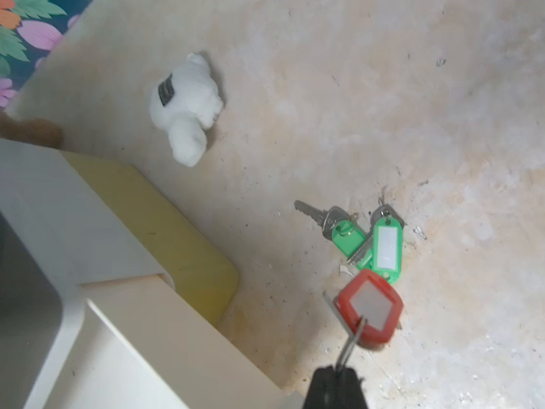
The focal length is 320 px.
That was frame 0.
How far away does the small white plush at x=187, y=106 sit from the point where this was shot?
The depth is 31.0 centimeters.
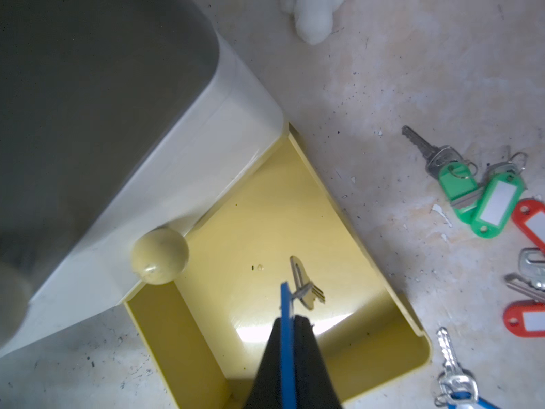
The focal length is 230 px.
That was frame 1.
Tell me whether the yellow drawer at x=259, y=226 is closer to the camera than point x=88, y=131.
No
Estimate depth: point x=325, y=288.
About 21.1 centimeters from the camera.
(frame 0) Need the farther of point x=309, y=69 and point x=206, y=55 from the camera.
Looks like point x=206, y=55.
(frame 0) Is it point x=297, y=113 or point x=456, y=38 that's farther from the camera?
It's point x=297, y=113.
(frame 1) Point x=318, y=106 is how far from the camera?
The depth is 21.1 centimeters.
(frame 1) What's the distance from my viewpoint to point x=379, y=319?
Close to 19.5 centimeters.
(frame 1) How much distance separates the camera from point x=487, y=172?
Close to 16.8 centimeters.
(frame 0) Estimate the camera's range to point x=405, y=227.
Point x=405, y=227 sits about 23.4 centimeters away.
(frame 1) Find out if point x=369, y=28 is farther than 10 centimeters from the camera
Yes
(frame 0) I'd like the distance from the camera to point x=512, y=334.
About 19.2 centimeters.
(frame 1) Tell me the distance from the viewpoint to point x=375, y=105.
Looks like 19.4 centimeters.
